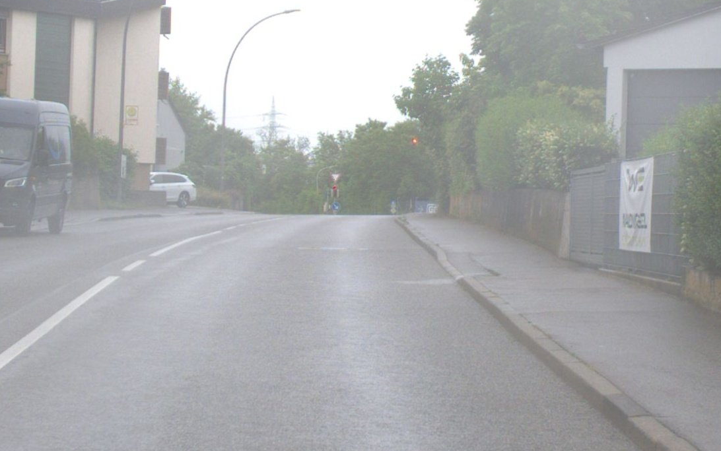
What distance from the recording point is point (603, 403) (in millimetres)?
13697

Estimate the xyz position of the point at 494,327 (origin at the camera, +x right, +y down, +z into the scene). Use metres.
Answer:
(1.20, 0.90, 20.28)

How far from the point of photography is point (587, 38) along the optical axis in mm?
46348

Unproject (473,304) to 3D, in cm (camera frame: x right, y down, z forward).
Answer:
(117, 81, 2344)

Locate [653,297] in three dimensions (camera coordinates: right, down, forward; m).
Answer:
(2.96, 0.72, 22.82)

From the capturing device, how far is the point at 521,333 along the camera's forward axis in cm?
1938

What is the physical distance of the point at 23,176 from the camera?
4211cm

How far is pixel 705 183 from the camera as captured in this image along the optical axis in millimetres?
20198

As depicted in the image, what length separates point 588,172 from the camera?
1274 inches

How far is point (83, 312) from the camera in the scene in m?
21.1

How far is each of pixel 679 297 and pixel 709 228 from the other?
283cm

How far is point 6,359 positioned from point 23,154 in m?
26.5

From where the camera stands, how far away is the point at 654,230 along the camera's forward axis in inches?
964

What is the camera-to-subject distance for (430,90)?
7227 centimetres
